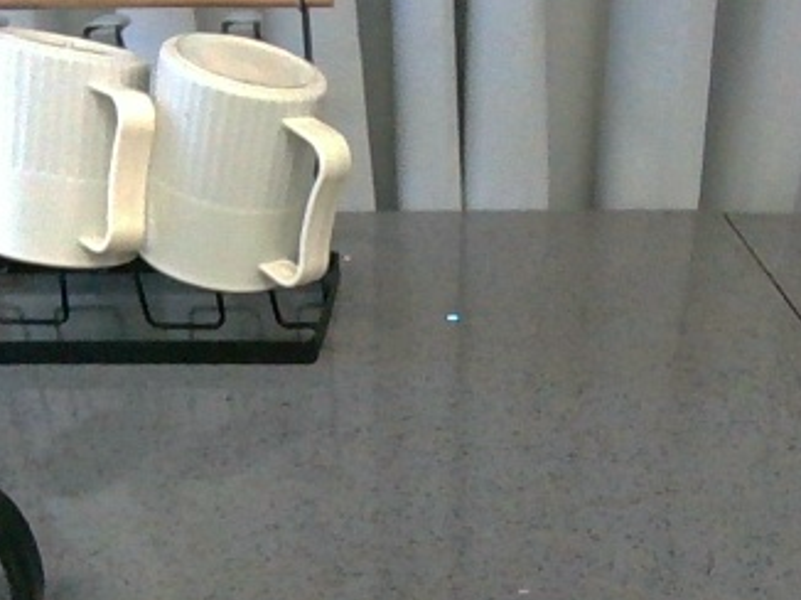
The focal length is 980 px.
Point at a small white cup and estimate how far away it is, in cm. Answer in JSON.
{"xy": [60, 138], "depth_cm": 44.1}
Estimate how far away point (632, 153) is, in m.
0.718
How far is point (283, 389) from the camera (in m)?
0.485
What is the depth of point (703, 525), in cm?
38.3
